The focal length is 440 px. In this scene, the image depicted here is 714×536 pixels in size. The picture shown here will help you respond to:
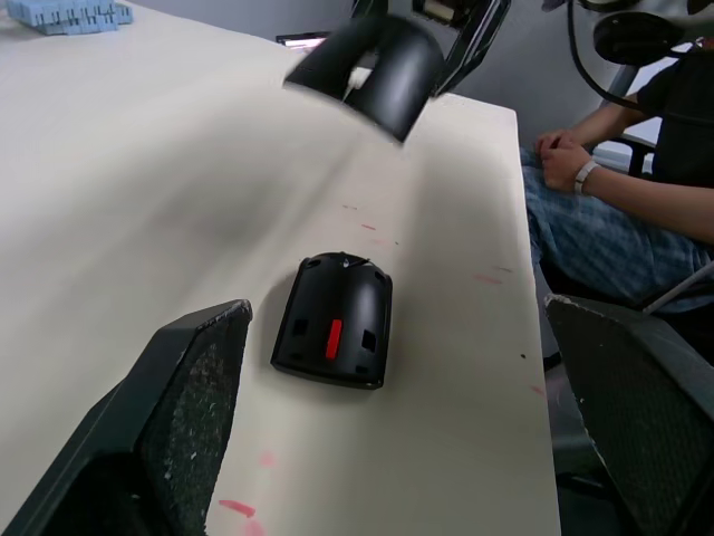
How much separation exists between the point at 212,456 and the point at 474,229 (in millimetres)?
330

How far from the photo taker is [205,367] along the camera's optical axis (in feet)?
0.245

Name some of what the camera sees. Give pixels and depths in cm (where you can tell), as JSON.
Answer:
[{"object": "seated person", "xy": [648, 201], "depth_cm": 82.6}, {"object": "cover", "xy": [373, 68]}]

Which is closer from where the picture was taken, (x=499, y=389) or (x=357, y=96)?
(x=357, y=96)

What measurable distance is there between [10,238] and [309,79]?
0.698 ft

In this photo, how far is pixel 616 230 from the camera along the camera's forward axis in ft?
3.000

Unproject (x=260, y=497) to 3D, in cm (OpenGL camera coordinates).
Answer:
(-4.0, -9.1, -17.3)

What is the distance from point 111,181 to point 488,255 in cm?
29.2

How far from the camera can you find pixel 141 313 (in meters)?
0.232

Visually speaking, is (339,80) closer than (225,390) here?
No

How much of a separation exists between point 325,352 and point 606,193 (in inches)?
33.39

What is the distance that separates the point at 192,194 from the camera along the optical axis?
33.0 cm

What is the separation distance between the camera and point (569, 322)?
93 millimetres

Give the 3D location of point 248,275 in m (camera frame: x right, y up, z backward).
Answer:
(-0.070, -0.004, -0.273)

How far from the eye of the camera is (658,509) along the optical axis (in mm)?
66

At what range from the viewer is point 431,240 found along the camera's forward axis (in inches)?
13.68

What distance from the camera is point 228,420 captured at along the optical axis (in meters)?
0.086

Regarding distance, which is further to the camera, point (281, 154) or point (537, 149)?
point (537, 149)
